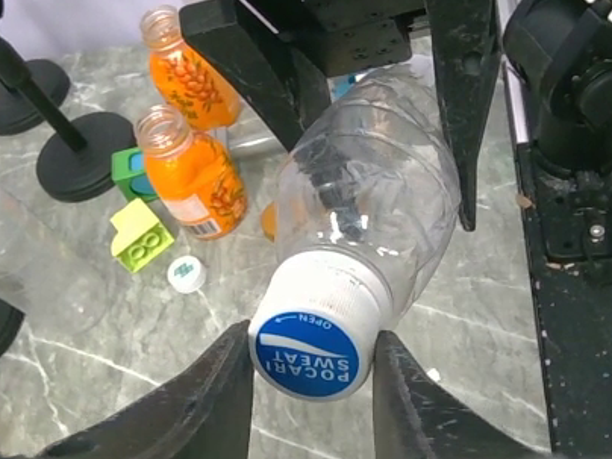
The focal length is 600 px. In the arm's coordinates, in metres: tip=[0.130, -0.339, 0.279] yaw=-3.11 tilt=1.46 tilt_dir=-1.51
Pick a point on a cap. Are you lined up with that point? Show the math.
Cap: pixel (324, 308)
Spot straight below the gripper: (318, 343)
Gap right in the picture ~ 0.008 m
Gap up in the picture ~ -0.003 m
Picture right, in the arm's axes = (cos(yaw), sin(yaw)) = (cos(-3.11), sin(-3.11)) = (-1.000, -0.032)
Picture up, in the arm's axes = (-sin(yaw), cos(yaw)) = (0.032, -1.000)
Move = gap right * picture right + gap up * picture up = 0.008 * (-1.000, -0.032) + (-0.003) * (0.032, -1.000) = (-0.008, 0.003) m
Target = tip + move = (0.130, -0.339) + (-0.008, 0.003) = (0.122, -0.336) m
Distance to move = sqrt((-0.008)**2 + 0.003**2) = 0.009 m
Lined up (within 0.02 m)? 0.009 < 0.02, so yes
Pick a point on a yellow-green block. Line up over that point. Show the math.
Yellow-green block: pixel (143, 238)
Spot straight below the gripper: (318, 343)
Gap right in the picture ~ -0.225 m
Gap up in the picture ~ 0.231 m
Picture right, in the arm's axes = (cos(yaw), sin(yaw)) = (cos(-3.11), sin(-3.11)) = (-1.000, -0.032)
Picture up, in the arm's axes = (-sin(yaw), cos(yaw)) = (0.032, -1.000)
Move = gap right * picture right + gap up * picture up = -0.225 * (-1.000, -0.032) + 0.231 * (0.032, -1.000) = (0.232, -0.224) m
Target = tip + move = (0.130, -0.339) + (0.232, -0.224) = (0.362, -0.563) m
Distance to move = sqrt(0.232**2 + (-0.224)**2) = 0.322 m
Lined up to begin with (within 0.02 m)? 0.322 >= 0.02, so no
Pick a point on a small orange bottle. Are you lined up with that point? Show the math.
Small orange bottle: pixel (187, 81)
Spot straight below the gripper: (318, 343)
Gap right in the picture ~ -0.185 m
Gap up in the picture ~ 0.366 m
Picture right, in the arm's axes = (cos(yaw), sin(yaw)) = (cos(-3.11), sin(-3.11)) = (-1.000, -0.032)
Picture up, in the arm's axes = (-sin(yaw), cos(yaw)) = (0.032, -1.000)
Move = gap right * picture right + gap up * picture up = -0.185 * (-1.000, -0.032) + 0.366 * (0.032, -1.000) = (0.197, -0.360) m
Target = tip + move = (0.130, -0.339) + (0.197, -0.360) = (0.327, -0.699) m
Distance to move = sqrt(0.197**2 + (-0.360)**2) = 0.410 m
Lined up (within 0.02 m)? 0.410 >= 0.02, so no
